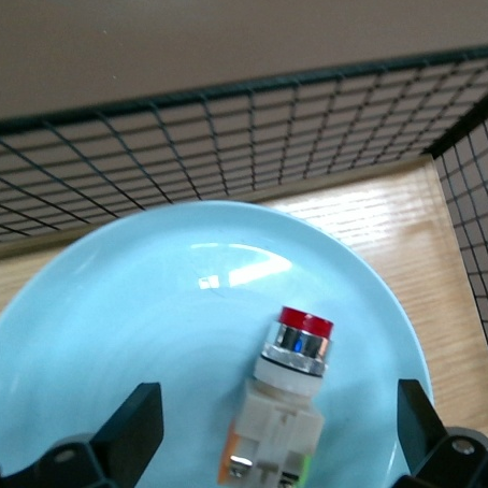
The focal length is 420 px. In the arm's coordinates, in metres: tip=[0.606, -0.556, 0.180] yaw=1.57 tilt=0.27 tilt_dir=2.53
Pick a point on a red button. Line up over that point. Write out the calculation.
Red button: pixel (280, 412)
Going straight down, the gripper lands at: (276, 379)
Error right in the image ~ 0.001 m
Error up in the image ~ -0.012 m
Image right, in the arm's axes = (cos(yaw), sin(yaw)) = (cos(1.57), sin(1.57)) = (0.001, 1.000)
Image up, in the arm's axes = (-sin(yaw), cos(yaw)) = (-1.000, 0.001)
Move = error right * image right + error up * image up = 0.001 * (0.001, 1.000) + (-0.012) * (-1.000, 0.001) = (0.012, 0.001) m
Goal = tip + move = (0.606, -0.556) + (0.012, 0.001) = (0.618, -0.555) m
Length of the move = sqrt(0.012**2 + 0.001**2) = 0.012 m
Lined up to begin with (within 0.02 m)? 0.012 < 0.02, so yes
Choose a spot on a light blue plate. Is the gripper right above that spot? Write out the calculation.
Light blue plate: pixel (99, 326)
Going straight down, the gripper lands at: (276, 379)
Error right in the image ~ -0.082 m
Error up in the image ~ 0.026 m
Image right, in the arm's axes = (cos(yaw), sin(yaw)) = (cos(1.57), sin(1.57)) = (0.001, 1.000)
Image up, in the arm's axes = (-sin(yaw), cos(yaw)) = (-1.000, 0.001)
Move = error right * image right + error up * image up = -0.082 * (0.001, 1.000) + 0.026 * (-1.000, 0.001) = (-0.026, -0.082) m
Goal = tip + move = (0.606, -0.556) + (-0.026, -0.082) = (0.580, -0.638) m
Length of the move = sqrt((-0.026)**2 + (-0.082)**2) = 0.086 m
Lined up (within 0.02 m)? 0.086 >= 0.02, so no
